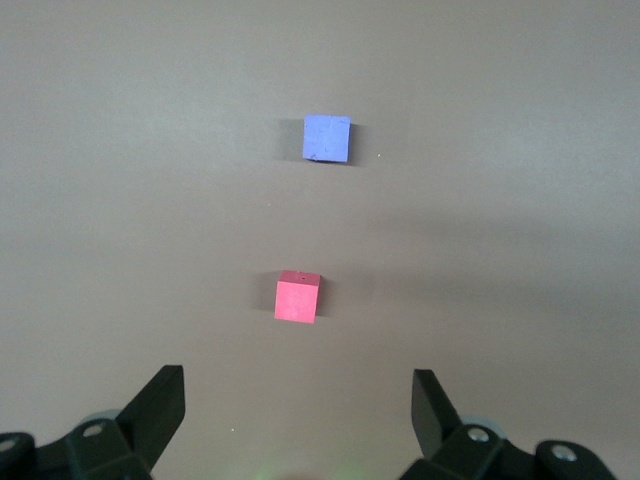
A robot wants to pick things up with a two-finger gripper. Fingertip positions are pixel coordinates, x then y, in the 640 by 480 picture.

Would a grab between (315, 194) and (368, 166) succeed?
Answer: No

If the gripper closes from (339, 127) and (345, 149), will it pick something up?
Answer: No

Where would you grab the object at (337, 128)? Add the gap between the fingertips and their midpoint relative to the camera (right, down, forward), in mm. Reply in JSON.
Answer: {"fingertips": [[298, 137], [354, 141]], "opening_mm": 80, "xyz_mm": [5, -149, 552]}

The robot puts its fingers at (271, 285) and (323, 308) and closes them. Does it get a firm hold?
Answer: Yes

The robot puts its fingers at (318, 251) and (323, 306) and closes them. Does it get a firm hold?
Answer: No

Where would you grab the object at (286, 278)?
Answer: [[272, 291], [323, 298]]

